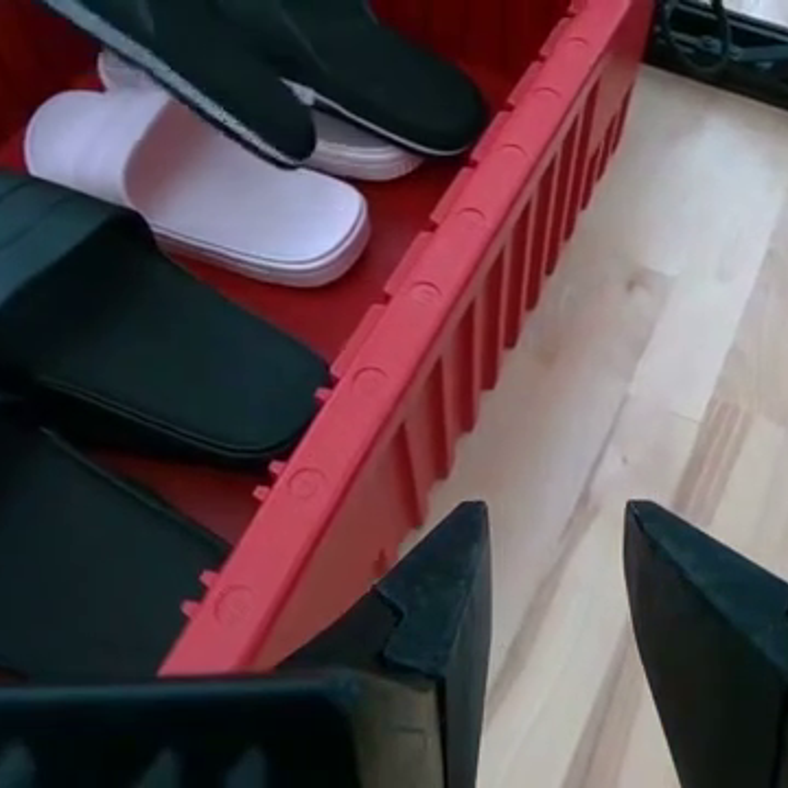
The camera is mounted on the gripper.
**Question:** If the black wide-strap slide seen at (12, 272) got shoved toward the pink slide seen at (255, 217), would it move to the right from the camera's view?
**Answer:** Yes

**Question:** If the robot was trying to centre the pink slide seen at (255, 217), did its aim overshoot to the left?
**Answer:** No

